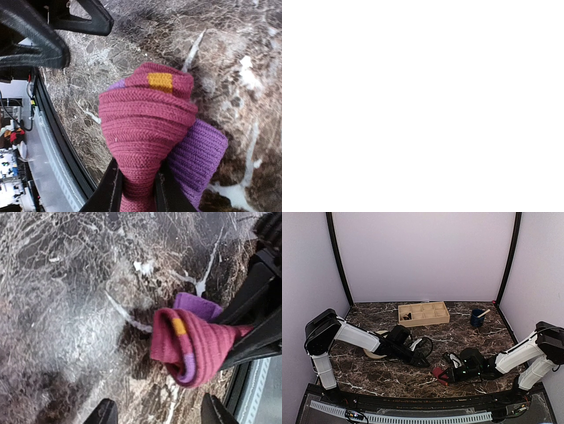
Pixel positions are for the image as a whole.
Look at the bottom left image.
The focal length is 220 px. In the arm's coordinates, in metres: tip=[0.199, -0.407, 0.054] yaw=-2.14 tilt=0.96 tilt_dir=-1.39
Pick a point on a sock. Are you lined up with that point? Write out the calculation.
Sock: pixel (193, 344)
Where the gripper would land if it went straight down: (105, 387)
Gap right in the picture ≈ 0.035 m
Gap up in the picture ≈ 0.025 m
Picture right, in the arm's axes = (cos(yaw), sin(yaw)) = (cos(-2.14), sin(-2.14)) = (-0.539, -0.842)
Picture up, in the arm's axes = (-sin(yaw), cos(yaw)) = (0.842, -0.539)
Move = gap right × picture right + gap up × picture up = 0.035 × (-0.539, -0.842) + 0.025 × (0.842, -0.539) = (0.002, -0.043) m
Goal = tip + move = (0.199, -0.407) + (0.002, -0.043) = (0.201, -0.450) m
Length of the move = √(0.002² + (-0.043)²) = 0.043 m
Lined up (within 0.02 m)? 0.043 ≥ 0.02, so no
